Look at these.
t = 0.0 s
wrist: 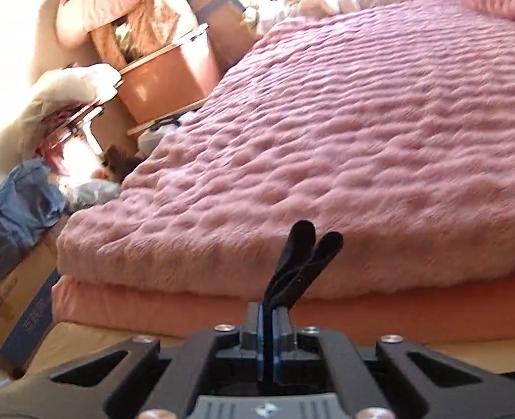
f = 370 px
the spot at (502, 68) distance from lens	0.70 metres
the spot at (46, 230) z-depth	1.30 metres
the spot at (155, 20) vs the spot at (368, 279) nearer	The spot at (368, 279)
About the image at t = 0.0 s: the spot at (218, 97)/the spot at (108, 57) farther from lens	The spot at (108, 57)
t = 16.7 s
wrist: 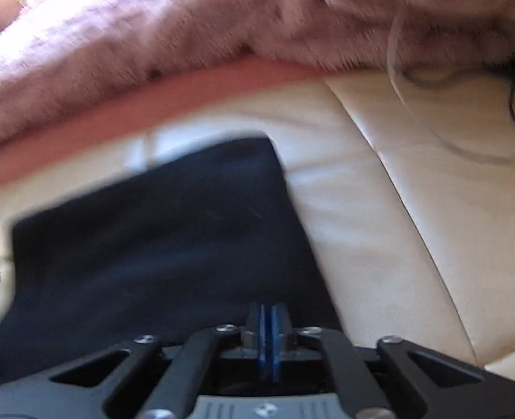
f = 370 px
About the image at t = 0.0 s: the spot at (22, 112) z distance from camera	1.37 metres
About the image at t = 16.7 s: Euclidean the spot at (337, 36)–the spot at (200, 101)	0.16 metres
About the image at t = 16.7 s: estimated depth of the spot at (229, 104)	0.37 metres
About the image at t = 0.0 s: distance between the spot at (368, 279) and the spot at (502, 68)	0.68 metres
